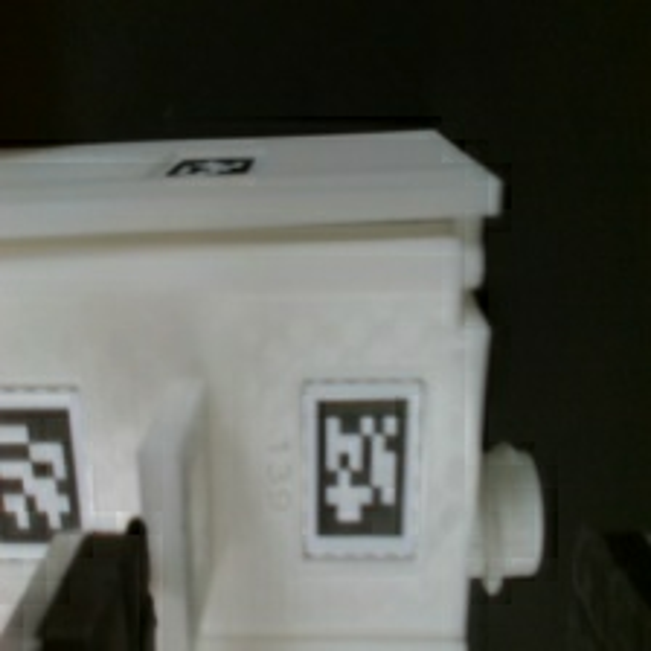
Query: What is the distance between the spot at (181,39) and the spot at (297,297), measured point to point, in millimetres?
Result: 67 millimetres
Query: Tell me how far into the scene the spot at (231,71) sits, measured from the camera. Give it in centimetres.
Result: 13.6 centimetres
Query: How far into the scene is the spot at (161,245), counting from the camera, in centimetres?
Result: 9.7 centimetres
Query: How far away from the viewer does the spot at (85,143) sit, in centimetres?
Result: 13.8 centimetres
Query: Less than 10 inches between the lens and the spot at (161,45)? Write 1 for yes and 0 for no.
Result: 1
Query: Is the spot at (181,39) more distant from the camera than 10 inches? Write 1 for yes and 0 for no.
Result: 0
